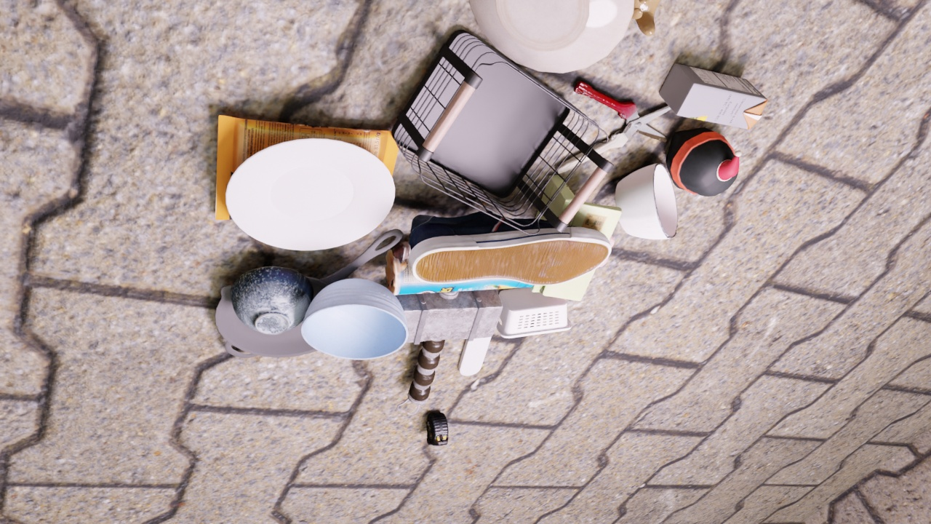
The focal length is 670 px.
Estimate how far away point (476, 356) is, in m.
1.214
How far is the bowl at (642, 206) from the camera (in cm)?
101.0
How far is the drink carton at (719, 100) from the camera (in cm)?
92.1
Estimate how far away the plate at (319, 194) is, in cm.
84.9
